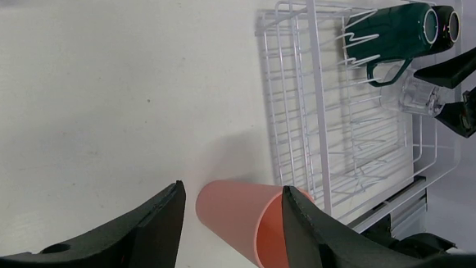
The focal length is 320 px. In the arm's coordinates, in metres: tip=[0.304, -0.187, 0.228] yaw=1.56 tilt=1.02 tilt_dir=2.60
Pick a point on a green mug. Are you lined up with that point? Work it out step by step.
Green mug: at (405, 28)
Going straight down, the gripper lands at: (102, 159)
Offset right in the image ≈ 0.365 m
Offset up in the image ≈ 0.175 m
Image right, in the arm's axes = (cos(yaw), sin(yaw)) = (cos(1.56), sin(1.56)) = (0.011, 1.000)
Image up, in the arm's axes = (-sin(yaw), cos(yaw)) = (-1.000, 0.011)
Move = offset right × image right + offset up × image up = 0.365 × (0.011, 1.000) + 0.175 × (-1.000, 0.011) = (-0.171, 0.367) m
Goal = tip + move = (0.304, -0.187) + (-0.171, 0.367) = (0.133, 0.180) m
Distance to move = √((-0.171)² + 0.367²) = 0.405 m
Lined up (within 0.02 m)? 0.405 ≥ 0.02, so no
